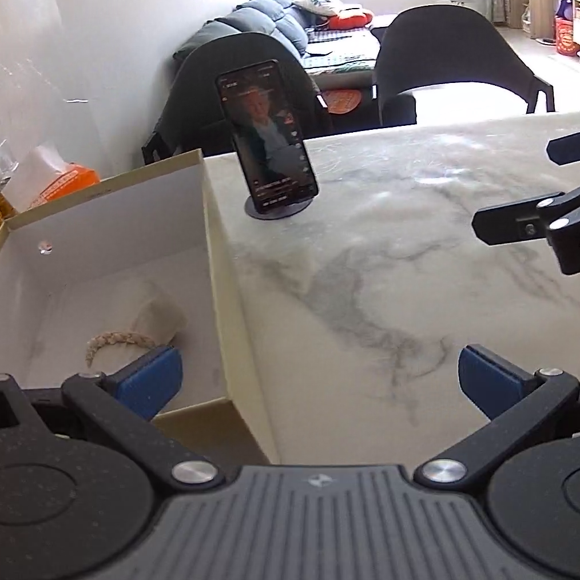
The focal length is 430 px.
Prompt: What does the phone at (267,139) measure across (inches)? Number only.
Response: 3.0

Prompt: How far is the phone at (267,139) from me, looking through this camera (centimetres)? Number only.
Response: 46.0

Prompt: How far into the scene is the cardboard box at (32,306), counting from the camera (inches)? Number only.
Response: 16.0

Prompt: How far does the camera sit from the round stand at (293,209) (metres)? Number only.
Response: 0.511

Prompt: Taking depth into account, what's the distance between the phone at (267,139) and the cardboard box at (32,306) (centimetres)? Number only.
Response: 33.5

